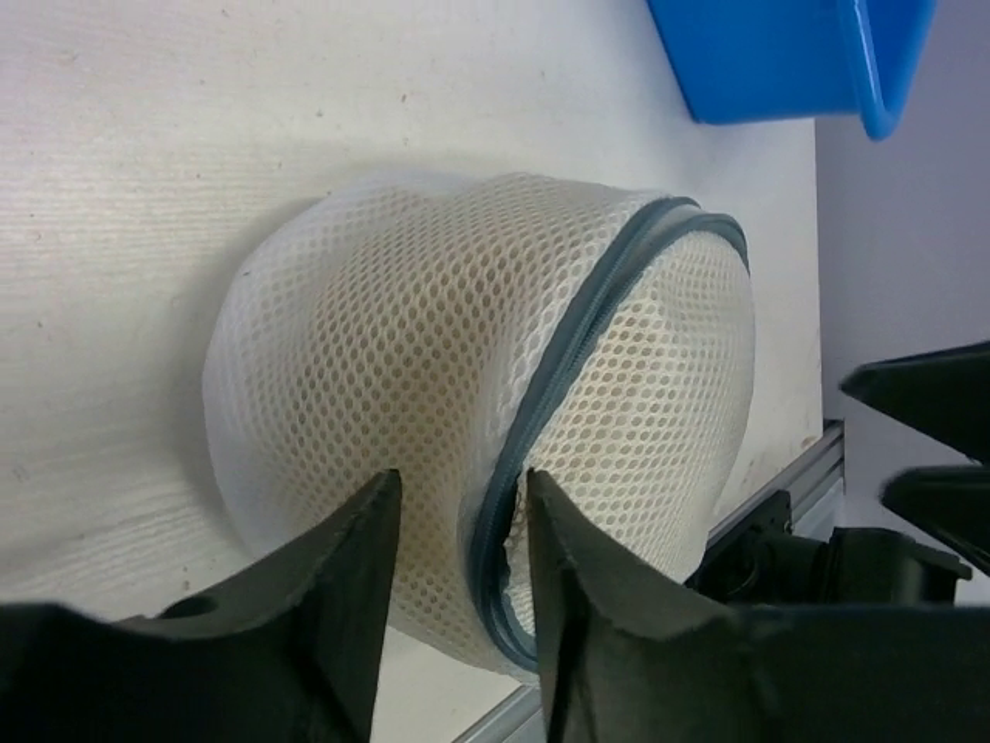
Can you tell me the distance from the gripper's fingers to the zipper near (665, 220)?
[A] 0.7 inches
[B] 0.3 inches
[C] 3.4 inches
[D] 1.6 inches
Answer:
[C]
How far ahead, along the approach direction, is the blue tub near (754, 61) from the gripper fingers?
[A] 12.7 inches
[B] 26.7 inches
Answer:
[A]
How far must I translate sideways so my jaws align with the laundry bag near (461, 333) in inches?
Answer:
Left: 0.1 inches.
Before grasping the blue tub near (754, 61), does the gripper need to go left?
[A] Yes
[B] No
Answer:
[B]
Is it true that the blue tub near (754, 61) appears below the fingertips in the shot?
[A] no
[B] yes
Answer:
[A]
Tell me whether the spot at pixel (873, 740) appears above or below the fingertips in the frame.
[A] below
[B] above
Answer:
[A]
